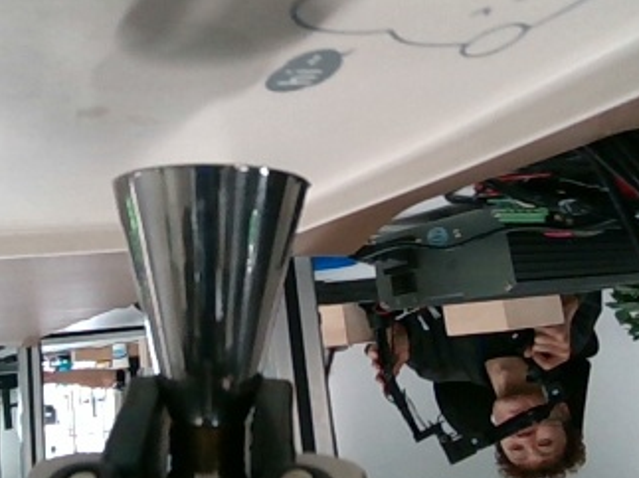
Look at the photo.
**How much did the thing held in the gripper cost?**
I can't tell its price from the photo.

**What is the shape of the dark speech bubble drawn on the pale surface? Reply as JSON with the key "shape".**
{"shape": "oval"}

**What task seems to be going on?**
A robot gripper seems to be picking up or moving a shiny metal cup above a table.

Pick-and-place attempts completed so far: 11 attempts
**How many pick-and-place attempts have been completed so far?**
So far, 11 attempts have been completed.

**Depth comparison between the surface at (337, 174) and the shiny metal measuring cup @ (210, 255): which is farther? Answer in a sentence.**
The surface at (337, 174), it's more distant.

**Need depth of the surface at (272, 38) from the camera. Use cm. Tell me briefly.**
Somewhere near 15.9 centimetres.

